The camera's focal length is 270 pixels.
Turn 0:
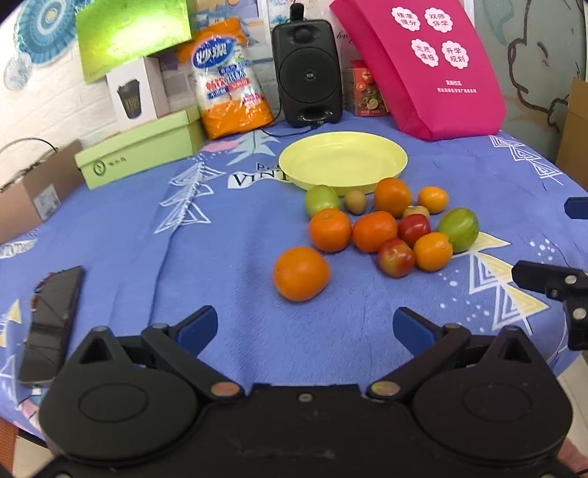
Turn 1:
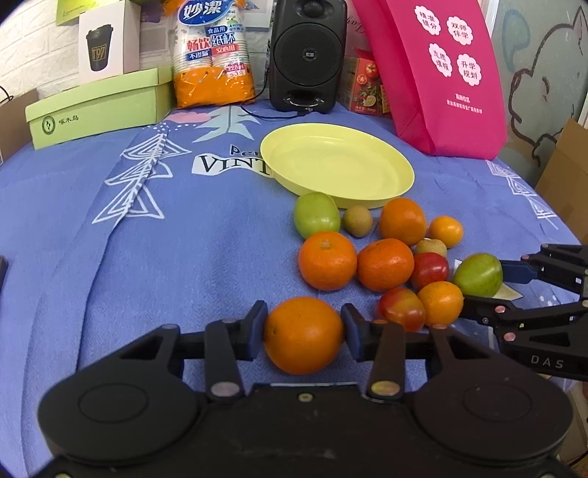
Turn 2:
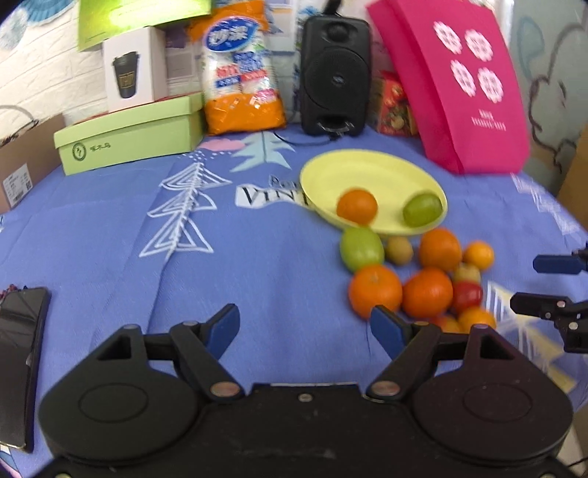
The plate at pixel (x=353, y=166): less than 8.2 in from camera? no
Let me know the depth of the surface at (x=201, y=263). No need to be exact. 9 in
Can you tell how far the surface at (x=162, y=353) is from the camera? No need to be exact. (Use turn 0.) 3 in
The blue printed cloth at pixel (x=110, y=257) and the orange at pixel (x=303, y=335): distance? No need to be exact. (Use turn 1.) 6 in
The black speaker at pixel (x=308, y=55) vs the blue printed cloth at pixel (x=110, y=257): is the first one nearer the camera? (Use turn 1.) no
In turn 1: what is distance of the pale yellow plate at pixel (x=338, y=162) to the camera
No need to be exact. 13 in
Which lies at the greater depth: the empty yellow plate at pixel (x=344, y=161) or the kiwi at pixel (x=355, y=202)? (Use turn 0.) the empty yellow plate
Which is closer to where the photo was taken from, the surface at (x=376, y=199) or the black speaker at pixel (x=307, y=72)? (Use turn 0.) the surface at (x=376, y=199)
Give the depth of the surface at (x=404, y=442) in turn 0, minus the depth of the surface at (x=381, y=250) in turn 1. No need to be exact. -5 in
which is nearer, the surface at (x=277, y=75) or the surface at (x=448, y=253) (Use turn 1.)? the surface at (x=448, y=253)
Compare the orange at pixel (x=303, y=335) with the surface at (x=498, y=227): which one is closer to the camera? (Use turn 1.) the orange at pixel (x=303, y=335)
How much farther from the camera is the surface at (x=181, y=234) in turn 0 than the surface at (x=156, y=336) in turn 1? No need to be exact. 8 in
